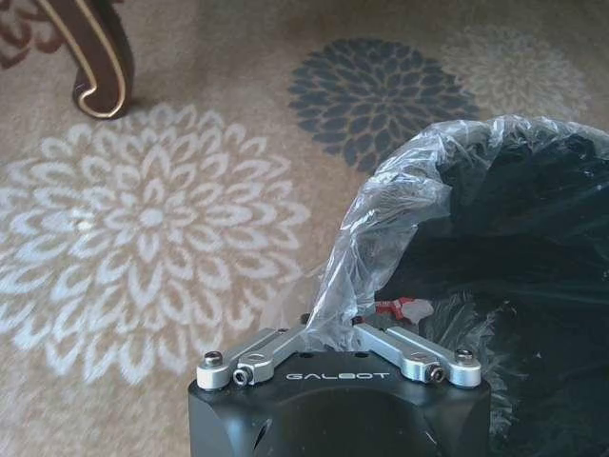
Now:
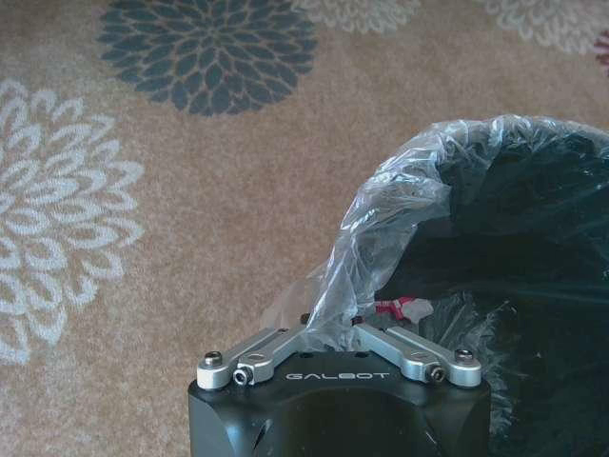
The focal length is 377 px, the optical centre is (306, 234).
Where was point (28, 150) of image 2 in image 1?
[215, 175]
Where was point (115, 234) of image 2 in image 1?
[276, 269]
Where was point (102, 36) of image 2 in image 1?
[291, 87]
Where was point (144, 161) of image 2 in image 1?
[311, 206]
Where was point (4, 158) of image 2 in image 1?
[195, 177]
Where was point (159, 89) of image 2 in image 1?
[333, 143]
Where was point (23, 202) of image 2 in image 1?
[203, 220]
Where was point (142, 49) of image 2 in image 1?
[323, 105]
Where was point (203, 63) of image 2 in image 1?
[374, 126]
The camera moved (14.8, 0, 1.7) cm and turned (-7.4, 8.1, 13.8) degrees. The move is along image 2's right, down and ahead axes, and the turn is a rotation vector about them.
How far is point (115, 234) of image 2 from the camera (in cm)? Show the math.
In image 1: (276, 269)
Lens distortion: small
Corrected for the turn = (276, 269) rotated by (7.4, -8.1, -13.8) degrees = (226, 234)
Shift in x = 226 - 115 = 111 px
Pixels from centre = 226 - 306 = -80 px
Depth = (focal length * move right - pixels from centre * move ahead) / shift = (377 * 14.8 - (-80) * 1.7) / 111 = (5579.6 - (-136)) / 111 = 5715.6 / 111 = 51.5 cm
